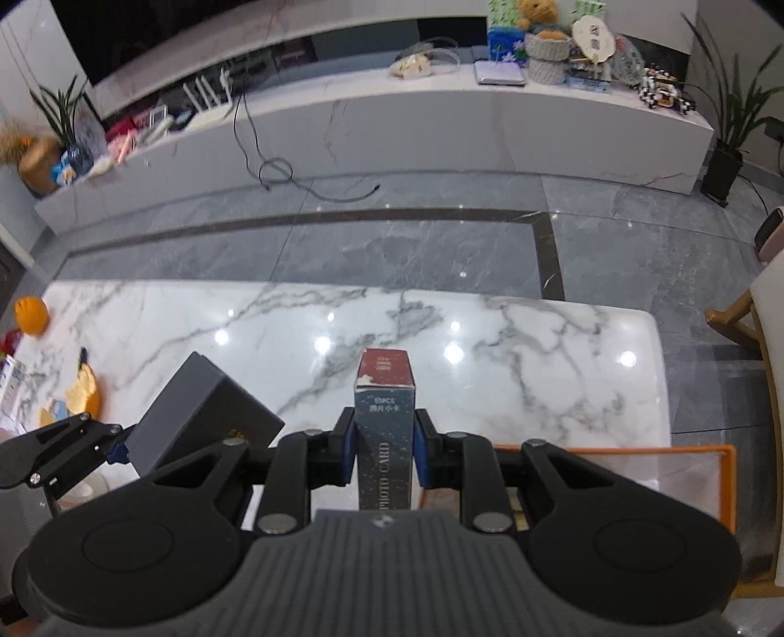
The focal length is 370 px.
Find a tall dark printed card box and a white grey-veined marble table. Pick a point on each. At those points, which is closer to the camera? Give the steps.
Tall dark printed card box: at (385, 431), depth ≈ 11.3 cm
White grey-veined marble table: at (490, 343), depth ≈ 33.6 cm
Compare the depths: 11.3 < 33.6
Answer: tall dark printed card box
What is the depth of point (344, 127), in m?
1.02
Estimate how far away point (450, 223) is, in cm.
98.9
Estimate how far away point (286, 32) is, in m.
0.92
